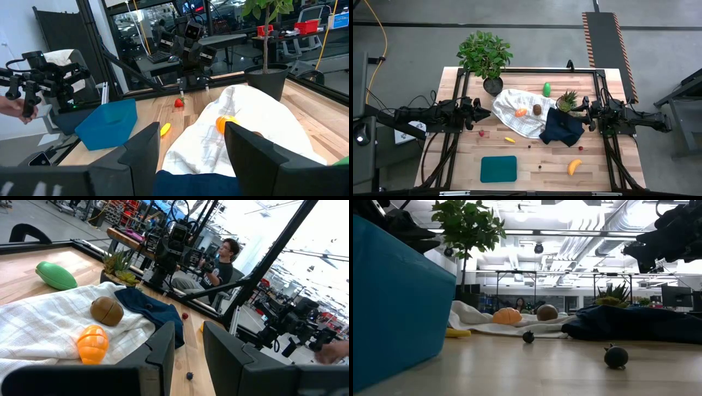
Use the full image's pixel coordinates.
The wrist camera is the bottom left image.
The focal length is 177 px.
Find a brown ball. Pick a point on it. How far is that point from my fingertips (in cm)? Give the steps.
Where the fingertips would meet: at (192, 330), depth ≈ 11.0 cm
Brown ball: at (107, 310), depth ≈ 35.4 cm
Ahead = object depth - fingertip depth = 35.4 - 11.0 = 24.4 cm
Right of the fingertips ≈ -14.7 cm
Down from the fingertips ≈ 0.3 cm
Straight-line distance = sqrt(ahead^2 + right^2 + down^2) = sqrt(24.4^2 + (-14.7)^2 + 0.3^2) = 28.5 cm
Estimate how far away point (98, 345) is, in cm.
26.6
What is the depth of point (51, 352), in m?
0.233
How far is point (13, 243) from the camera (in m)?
0.450
